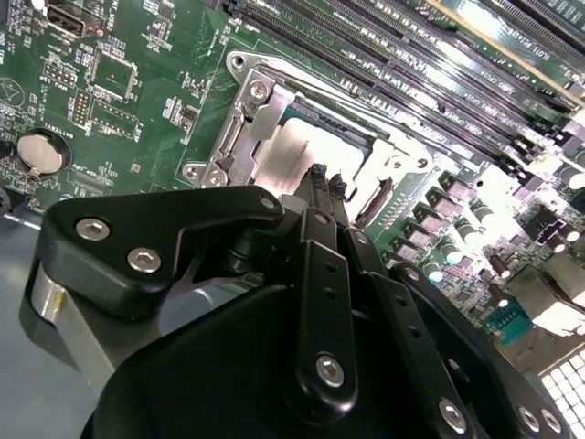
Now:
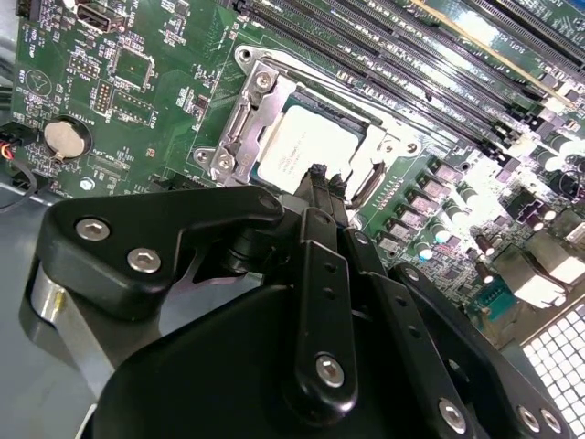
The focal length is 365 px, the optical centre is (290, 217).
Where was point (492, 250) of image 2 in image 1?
[508, 272]
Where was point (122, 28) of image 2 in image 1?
[100, 32]
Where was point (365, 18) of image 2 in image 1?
[372, 21]
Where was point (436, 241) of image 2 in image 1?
[446, 262]
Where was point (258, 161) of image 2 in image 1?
[253, 178]
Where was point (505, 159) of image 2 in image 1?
[527, 177]
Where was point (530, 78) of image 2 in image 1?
[557, 87]
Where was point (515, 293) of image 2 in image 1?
[534, 319]
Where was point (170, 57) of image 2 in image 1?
[155, 64]
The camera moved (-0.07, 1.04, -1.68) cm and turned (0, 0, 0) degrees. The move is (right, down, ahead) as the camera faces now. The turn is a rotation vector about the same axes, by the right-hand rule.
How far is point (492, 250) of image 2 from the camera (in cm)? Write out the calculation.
In image 1: (508, 272)
Lens distortion: small
With the camera's turn undone = (508, 272) rotated by (0, 0, 0) degrees = (508, 272)
Shift in y = 272 - 250 = 22 px
Pixels from centre = 272 - 217 = 55 px
Depth = (focal length · move down - pixels from centre · move ahead) / shift = (365 · 1.04 - 55 · (-1.68)) / 22 = (379.6 - (-92.4)) / 22 = 472 / 22 = 21.5 cm
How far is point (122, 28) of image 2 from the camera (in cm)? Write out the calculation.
In image 1: (100, 32)
Lens distortion: small
With the camera's turn undone = (100, 32) rotated by (0, 0, 0) degrees = (100, 32)
Shift in x = 100 - 122 = -22 px
Pixels from centre = 100 - 290 = -190 px
Depth = (focal length · move right - pixels from centre · move ahead) / shift = (365 · (-0.07) - (-190) · (-1.68)) / (-22) = (-25.55 - 319.2) / (-22) = -344.75 / (-22) = 15.7 cm
